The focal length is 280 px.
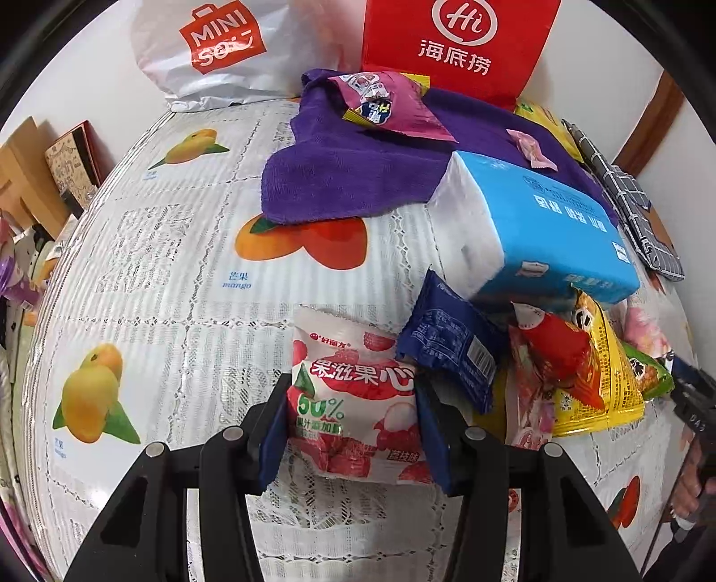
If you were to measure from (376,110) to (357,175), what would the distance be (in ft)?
0.318

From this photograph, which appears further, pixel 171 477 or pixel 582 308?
pixel 582 308

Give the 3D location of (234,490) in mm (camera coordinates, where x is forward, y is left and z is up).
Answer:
(52, 29, -43)

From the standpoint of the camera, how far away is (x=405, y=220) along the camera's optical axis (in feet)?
0.588

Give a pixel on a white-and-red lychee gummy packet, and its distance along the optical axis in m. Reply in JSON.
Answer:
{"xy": [353, 393], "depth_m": 0.094}

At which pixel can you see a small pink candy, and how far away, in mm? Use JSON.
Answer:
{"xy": [532, 151], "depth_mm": 236}

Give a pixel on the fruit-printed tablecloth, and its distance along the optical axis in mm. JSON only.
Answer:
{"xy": [179, 277], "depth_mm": 144}

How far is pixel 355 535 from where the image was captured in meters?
0.093

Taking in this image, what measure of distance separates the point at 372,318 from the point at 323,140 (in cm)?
12.2

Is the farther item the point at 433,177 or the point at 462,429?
the point at 433,177

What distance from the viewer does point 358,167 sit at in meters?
0.154

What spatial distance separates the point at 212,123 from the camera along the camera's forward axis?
22.9 cm

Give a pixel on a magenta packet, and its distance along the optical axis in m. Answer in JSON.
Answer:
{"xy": [389, 107], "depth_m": 0.186}

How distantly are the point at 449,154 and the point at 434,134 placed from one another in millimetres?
27

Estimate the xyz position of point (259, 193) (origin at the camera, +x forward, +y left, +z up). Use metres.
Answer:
(0.179, 0.068, 0.085)

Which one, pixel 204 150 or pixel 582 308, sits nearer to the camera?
pixel 582 308

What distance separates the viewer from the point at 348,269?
15.7 cm

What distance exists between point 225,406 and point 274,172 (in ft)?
0.464

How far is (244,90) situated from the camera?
0.241m

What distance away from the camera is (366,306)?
0.148 m

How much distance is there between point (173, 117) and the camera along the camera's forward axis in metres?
0.245
